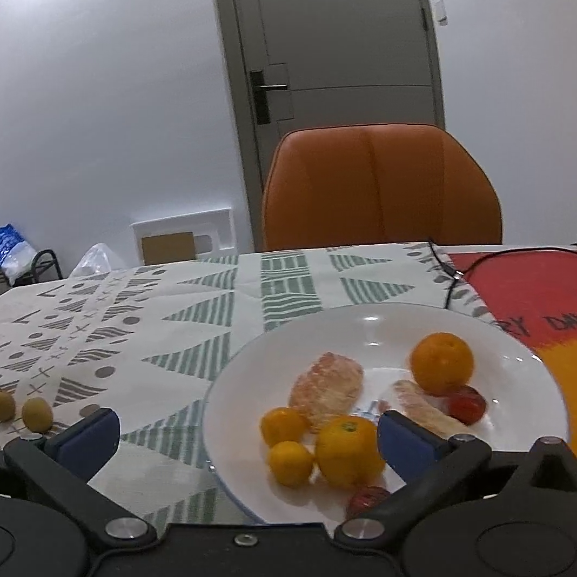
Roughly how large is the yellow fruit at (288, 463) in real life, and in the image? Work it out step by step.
Actual size ≈ 2.4 cm
Edges: (267, 456), (312, 471)
Apparent size = √((312 - 267)² + (471 - 456)²) = 47 px
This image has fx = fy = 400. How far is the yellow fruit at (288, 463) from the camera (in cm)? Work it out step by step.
Depth = focal length · actual size / apparent size = 400 · 2.4 / 47 = 20.4 cm
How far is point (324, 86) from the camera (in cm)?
143.7
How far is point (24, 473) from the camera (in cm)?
6.9
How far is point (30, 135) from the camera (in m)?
1.618
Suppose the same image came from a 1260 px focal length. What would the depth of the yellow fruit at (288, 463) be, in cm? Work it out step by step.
Depth = focal length · actual size / apparent size = 1260 · 2.4 / 47 = 64.3 cm
